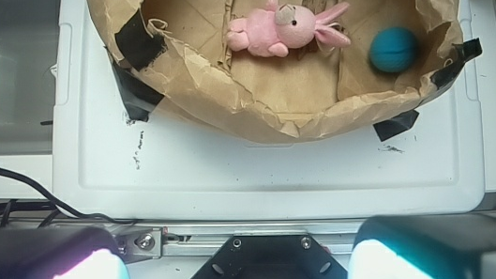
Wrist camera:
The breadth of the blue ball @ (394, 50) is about 4.0 cm.
